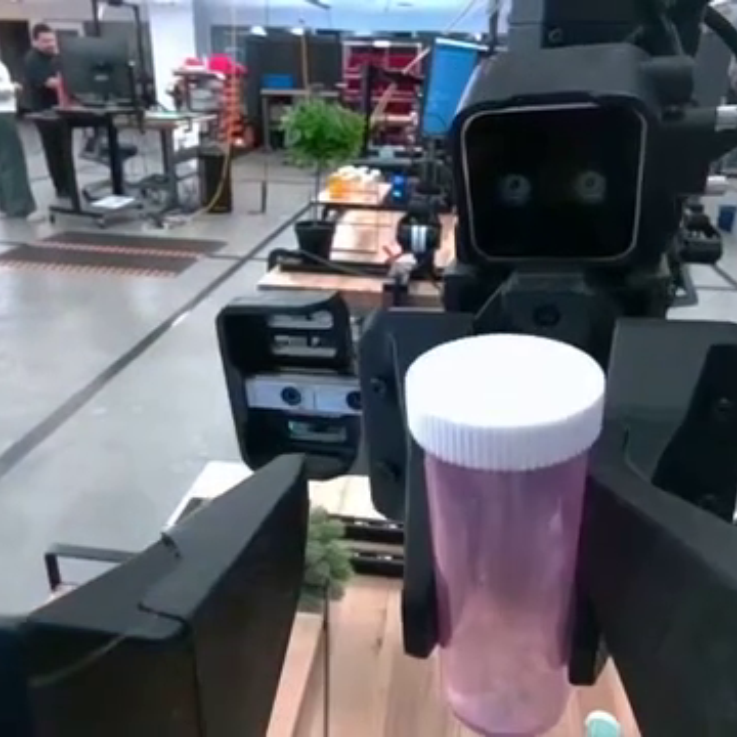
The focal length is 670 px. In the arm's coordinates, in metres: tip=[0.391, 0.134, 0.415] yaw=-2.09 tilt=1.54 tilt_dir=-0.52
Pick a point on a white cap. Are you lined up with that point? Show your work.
White cap: at (498, 428)
Going straight down, the gripper lands at: (449, 547)
Offset right in the picture ≈ 0.004 m
Offset up in the picture ≈ -0.014 m, after correcting for the viewing angle (in raw pixels, the point is above the landing spot)
Picture right, in the arm's axes = (cos(yaw), sin(yaw)) = (cos(-2.09), sin(-2.09)) = (-0.496, -0.868)
Picture up, in the arm's axes = (-sin(yaw), cos(yaw)) = (0.868, -0.496)
Move = offset right × picture right + offset up × picture up = 0.004 × (-0.496, -0.868) + (-0.014) × (0.868, -0.496) = (-0.014, 0.003) m
Target = tip + move = (0.391, 0.134) + (-0.014, 0.003) = (0.377, 0.137) m
Length of the move = √((-0.014)² + 0.003²) = 0.014 m
Lined up (within 0.02 m)? 0.014 < 0.02, so yes
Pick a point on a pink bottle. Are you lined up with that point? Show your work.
Pink bottle: at (494, 508)
Going straight down, the gripper lands at: (449, 547)
Offset right in the picture ≈ 0.005 m
Offset up in the picture ≈ -0.012 m, after correcting for the viewing angle (in raw pixels, the point is above the landing spot)
Picture right, in the arm's axes = (cos(yaw), sin(yaw)) = (cos(-2.09), sin(-2.09)) = (-0.496, -0.868)
Picture up, in the arm's axes = (-sin(yaw), cos(yaw)) = (0.868, -0.496)
Move = offset right × picture right + offset up × picture up = 0.005 × (-0.496, -0.868) + (-0.012) × (0.868, -0.496) = (-0.013, 0.002) m
Target = tip + move = (0.391, 0.134) + (-0.013, 0.002) = (0.378, 0.136) m
Length of the move = √((-0.013)² + 0.002²) = 0.013 m
Lined up (within 0.02 m)? 0.013 < 0.02, so yes
